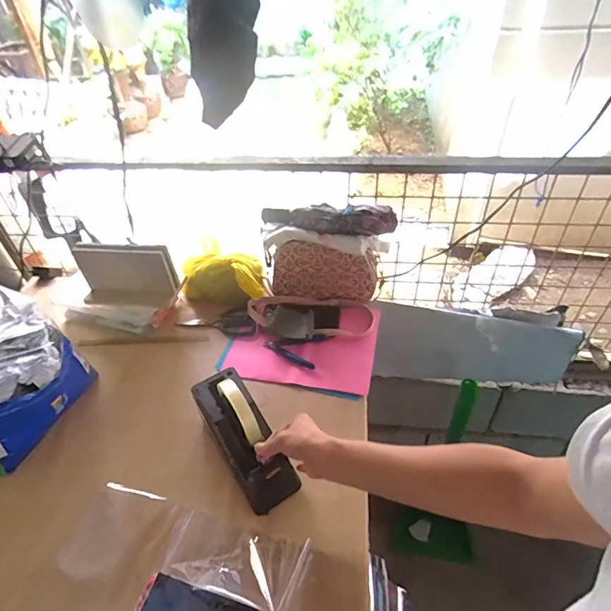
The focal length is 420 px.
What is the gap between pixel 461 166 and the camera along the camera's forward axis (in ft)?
2.63

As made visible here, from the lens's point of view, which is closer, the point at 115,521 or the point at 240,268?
the point at 115,521

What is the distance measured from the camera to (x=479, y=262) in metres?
0.99

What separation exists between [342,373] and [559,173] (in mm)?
572

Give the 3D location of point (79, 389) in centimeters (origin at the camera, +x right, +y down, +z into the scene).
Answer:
(-40.6, 15.0, 75.6)

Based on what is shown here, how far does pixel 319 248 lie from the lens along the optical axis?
2.840ft

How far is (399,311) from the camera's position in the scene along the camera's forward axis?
42.93 inches

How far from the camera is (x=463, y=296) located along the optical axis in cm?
106.1

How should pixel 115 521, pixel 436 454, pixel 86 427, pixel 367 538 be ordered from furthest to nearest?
pixel 86 427 → pixel 115 521 → pixel 367 538 → pixel 436 454

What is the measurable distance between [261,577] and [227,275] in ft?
1.90

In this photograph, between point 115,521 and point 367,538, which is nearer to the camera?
point 367,538

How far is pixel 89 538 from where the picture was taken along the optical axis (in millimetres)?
624

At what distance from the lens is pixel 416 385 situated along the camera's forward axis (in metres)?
1.23

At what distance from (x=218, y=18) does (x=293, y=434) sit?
1293 millimetres

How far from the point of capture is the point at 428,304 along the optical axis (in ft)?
3.53

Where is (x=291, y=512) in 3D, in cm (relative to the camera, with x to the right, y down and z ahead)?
(-2.1, 29.6, 60.0)

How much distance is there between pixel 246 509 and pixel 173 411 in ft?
0.70

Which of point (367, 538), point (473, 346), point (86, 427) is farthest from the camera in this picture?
point (473, 346)

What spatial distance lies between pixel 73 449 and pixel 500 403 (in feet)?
3.58

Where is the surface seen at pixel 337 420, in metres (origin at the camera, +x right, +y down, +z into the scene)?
(0.056, 0.200, 0.729)

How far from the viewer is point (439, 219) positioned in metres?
0.91

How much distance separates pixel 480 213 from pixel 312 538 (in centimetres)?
73.0

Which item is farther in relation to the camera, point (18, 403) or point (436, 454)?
point (18, 403)
